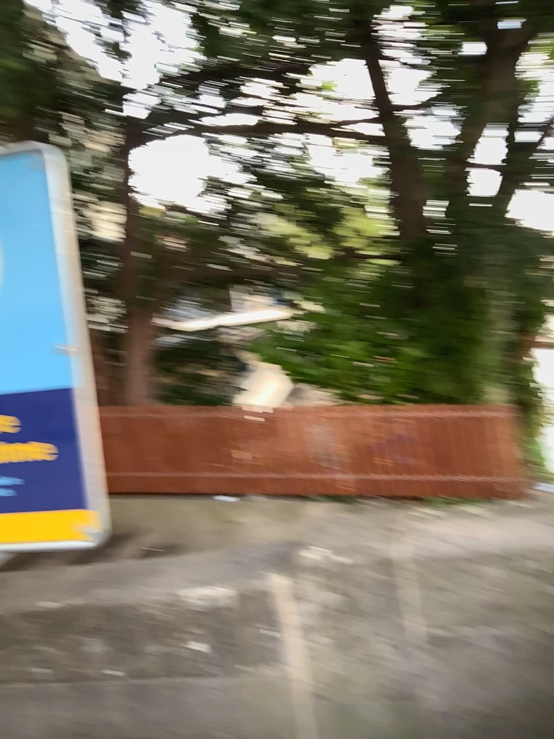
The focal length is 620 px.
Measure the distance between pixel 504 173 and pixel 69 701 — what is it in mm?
4141

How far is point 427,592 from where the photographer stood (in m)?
2.10

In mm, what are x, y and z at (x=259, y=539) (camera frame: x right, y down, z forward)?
(-77, 723, 2588)

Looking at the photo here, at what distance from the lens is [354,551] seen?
2213 millimetres

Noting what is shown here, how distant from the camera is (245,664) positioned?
7.62 ft

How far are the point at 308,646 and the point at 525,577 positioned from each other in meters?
0.81

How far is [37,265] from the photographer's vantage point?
6.27ft

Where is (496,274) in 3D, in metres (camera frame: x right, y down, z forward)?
(1.23, -0.52, 3.48)

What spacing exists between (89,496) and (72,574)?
0.96 meters

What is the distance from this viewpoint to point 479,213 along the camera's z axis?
154 inches

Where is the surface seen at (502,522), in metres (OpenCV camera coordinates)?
(0.79, 0.54, 2.16)

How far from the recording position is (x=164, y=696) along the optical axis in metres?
2.42

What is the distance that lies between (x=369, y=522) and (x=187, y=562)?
0.80 metres

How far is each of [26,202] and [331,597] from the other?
1.68 meters

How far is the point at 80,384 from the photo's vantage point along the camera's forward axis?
1.90 m

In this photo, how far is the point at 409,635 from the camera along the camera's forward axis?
2133mm

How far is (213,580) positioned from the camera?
2.37 metres

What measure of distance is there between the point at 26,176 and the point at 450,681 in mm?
2157
